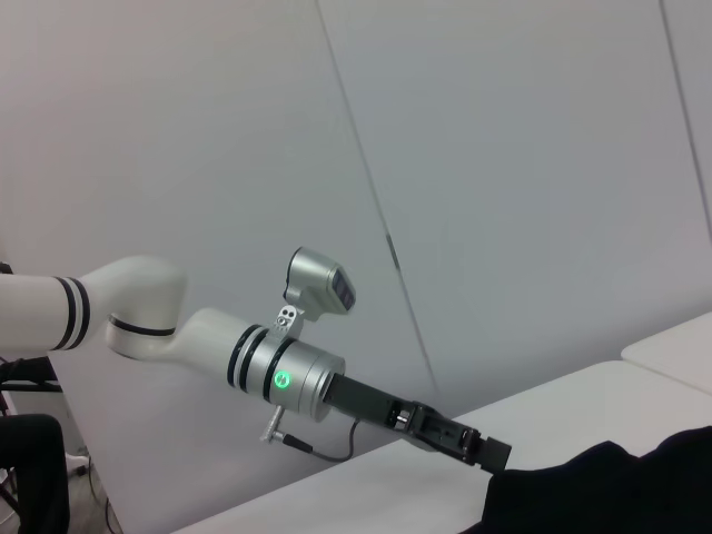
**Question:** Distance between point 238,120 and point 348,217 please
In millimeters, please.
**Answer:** 169

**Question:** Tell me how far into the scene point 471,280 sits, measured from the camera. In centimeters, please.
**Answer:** 84.5

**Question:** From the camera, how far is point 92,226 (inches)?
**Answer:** 30.1

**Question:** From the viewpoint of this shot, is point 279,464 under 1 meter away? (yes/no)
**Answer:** Yes

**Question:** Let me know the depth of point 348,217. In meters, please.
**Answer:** 0.811

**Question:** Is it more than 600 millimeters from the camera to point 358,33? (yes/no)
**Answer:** Yes

